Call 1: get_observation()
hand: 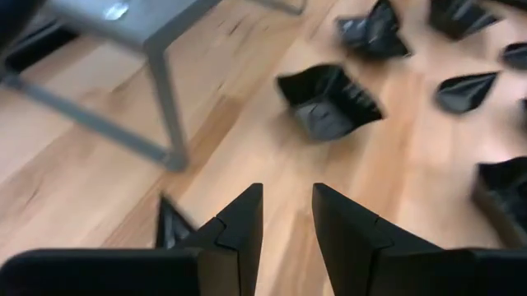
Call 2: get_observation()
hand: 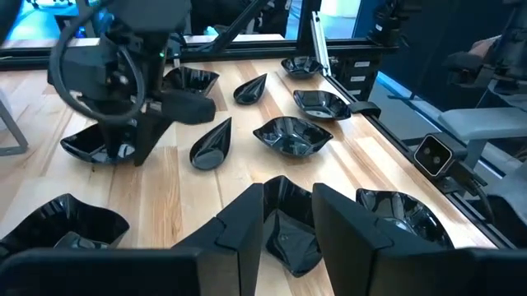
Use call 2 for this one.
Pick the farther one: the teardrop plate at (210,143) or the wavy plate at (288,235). The teardrop plate
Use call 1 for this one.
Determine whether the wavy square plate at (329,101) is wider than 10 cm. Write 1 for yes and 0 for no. 0
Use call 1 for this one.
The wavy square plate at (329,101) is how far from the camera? 29.5 cm
